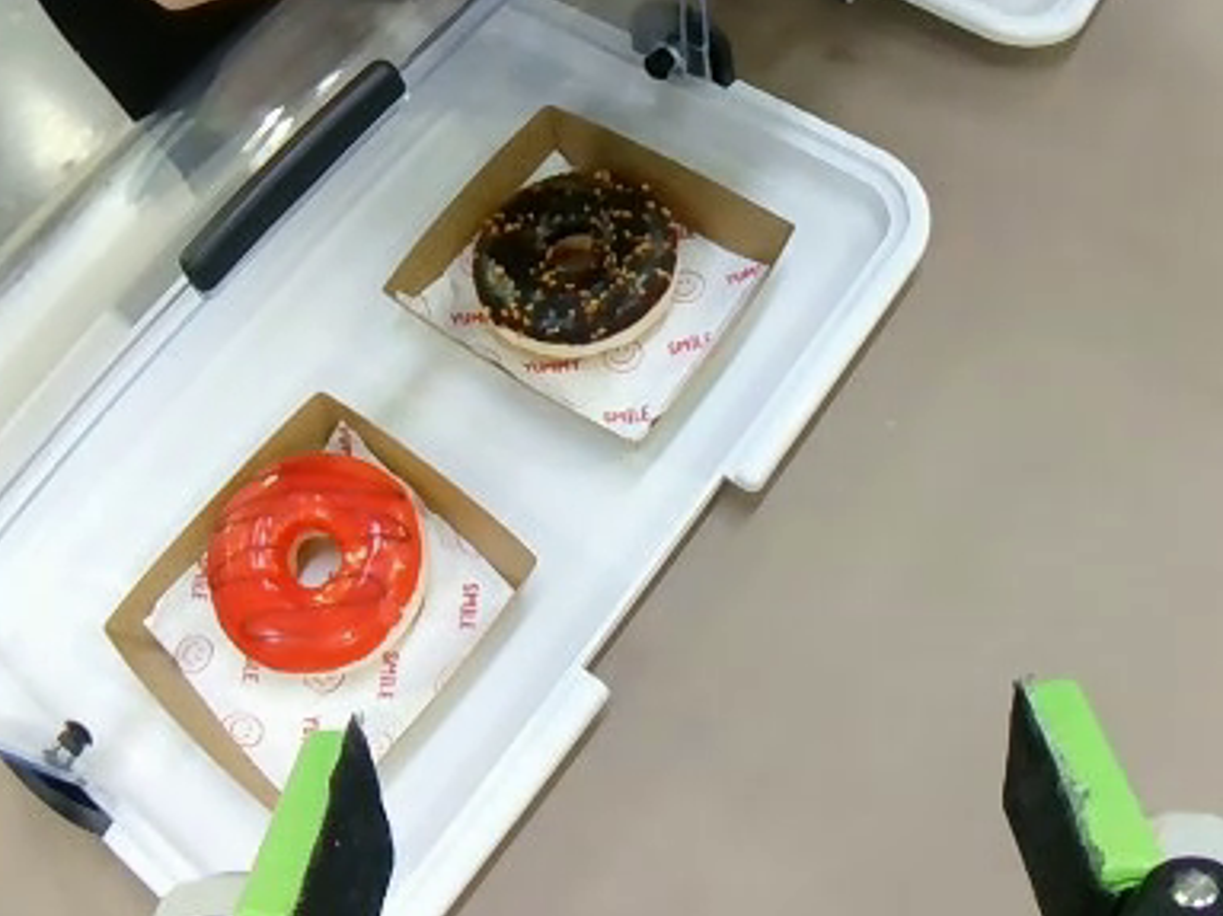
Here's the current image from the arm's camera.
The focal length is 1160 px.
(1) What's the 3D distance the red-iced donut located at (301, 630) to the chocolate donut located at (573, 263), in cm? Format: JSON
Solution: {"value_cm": 20.0}
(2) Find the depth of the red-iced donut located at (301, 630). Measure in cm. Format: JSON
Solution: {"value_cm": 43.8}
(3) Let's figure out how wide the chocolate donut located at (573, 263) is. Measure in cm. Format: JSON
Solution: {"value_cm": 9.1}
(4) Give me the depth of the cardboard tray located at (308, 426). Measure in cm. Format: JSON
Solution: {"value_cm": 48.4}
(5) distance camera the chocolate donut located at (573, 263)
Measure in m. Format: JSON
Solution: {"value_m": 0.517}
